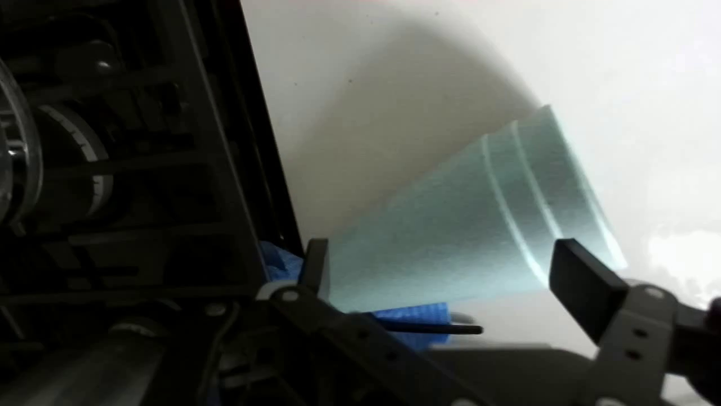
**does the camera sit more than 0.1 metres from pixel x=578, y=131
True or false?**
true

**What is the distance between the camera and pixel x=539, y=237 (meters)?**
approximately 0.198 metres

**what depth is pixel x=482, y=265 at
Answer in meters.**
approximately 0.216 metres

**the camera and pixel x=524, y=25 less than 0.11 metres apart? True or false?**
false

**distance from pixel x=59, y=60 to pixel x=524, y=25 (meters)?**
approximately 0.289 metres

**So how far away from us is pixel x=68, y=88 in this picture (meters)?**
approximately 0.264 metres

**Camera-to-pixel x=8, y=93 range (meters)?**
approximately 0.234 metres

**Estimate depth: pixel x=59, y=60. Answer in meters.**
approximately 0.268 metres

